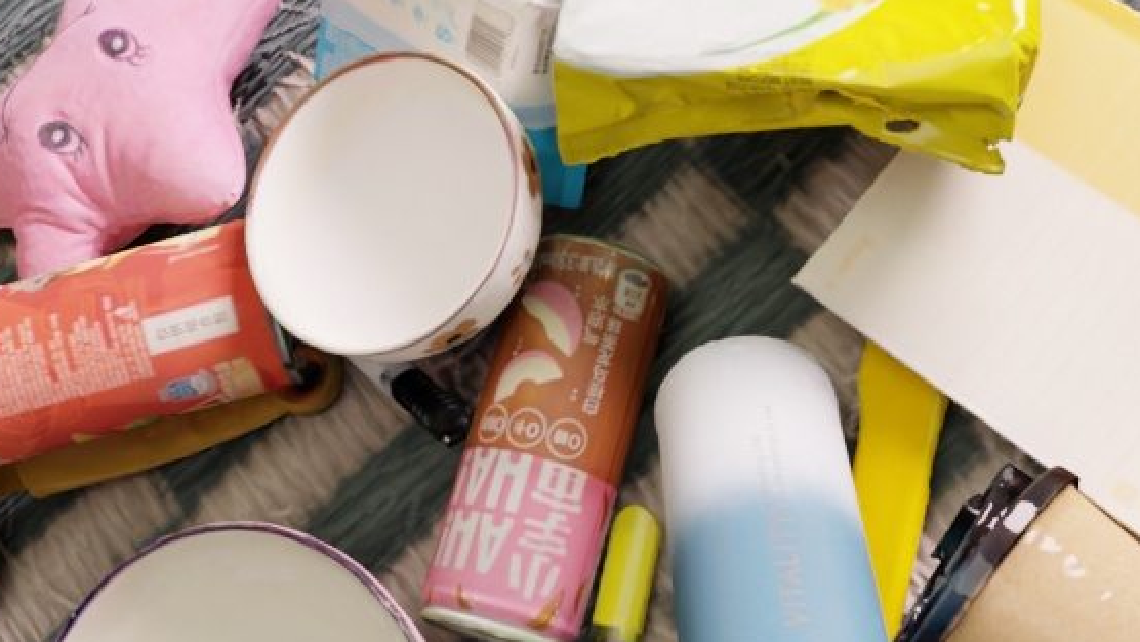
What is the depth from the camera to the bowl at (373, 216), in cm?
68.9
